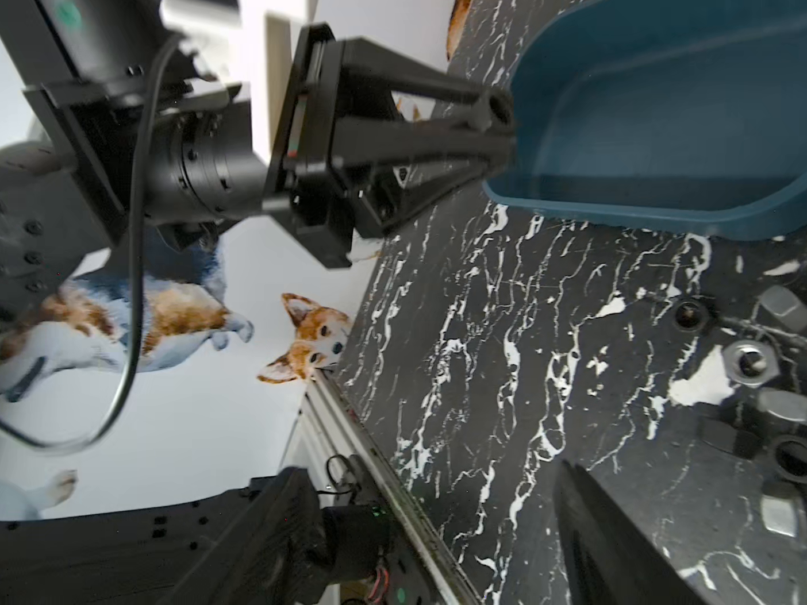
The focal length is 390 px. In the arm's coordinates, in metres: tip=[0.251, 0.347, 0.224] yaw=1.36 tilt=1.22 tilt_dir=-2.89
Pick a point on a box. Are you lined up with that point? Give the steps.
Box: pixel (673, 53)
Where the gripper would land if lowered vertically: (729, 501)
Gap right in the image ≈ 0.061 m (as if seen from straight overhead; perspective puts the point's pixel left of the landing spot)
Gap up in the image ≈ 0.292 m
Image right, in the arm's axes = (cos(yaw), sin(yaw)) = (cos(1.36), sin(1.36)) = (0.209, 0.978)
Image up, in the arm's axes = (-sin(yaw), cos(yaw)) = (-0.978, 0.209)
Move = gap right × image right + gap up × image up = 0.061 × (0.209, 0.978) + 0.292 × (-0.978, 0.209) = (-0.273, 0.121) m
New position = tip + move = (0.251, 0.347) + (-0.273, 0.121) = (-0.022, 0.468) m
Distance to move = √((-0.273)² + 0.121²) = 0.299 m
Lined up (within 0.02 m)? 0.299 ≥ 0.02, so no
